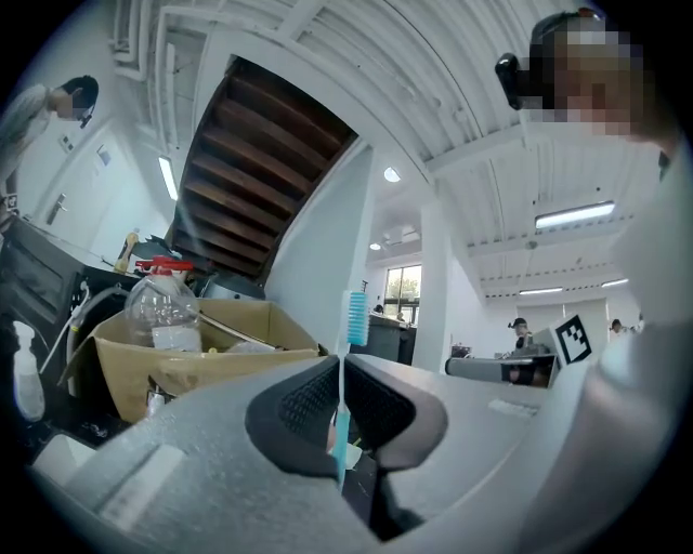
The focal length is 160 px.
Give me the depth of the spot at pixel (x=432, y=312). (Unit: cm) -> 127.3 centimeters
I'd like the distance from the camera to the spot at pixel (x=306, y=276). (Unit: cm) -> 126.7 centimeters
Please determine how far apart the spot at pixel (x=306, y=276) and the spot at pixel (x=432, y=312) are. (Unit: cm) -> 108.7 centimeters
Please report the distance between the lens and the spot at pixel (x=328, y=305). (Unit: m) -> 0.906 meters
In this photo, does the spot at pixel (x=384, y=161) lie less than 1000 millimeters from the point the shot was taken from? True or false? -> false
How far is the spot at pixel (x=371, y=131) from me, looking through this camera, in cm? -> 107.2 centimeters
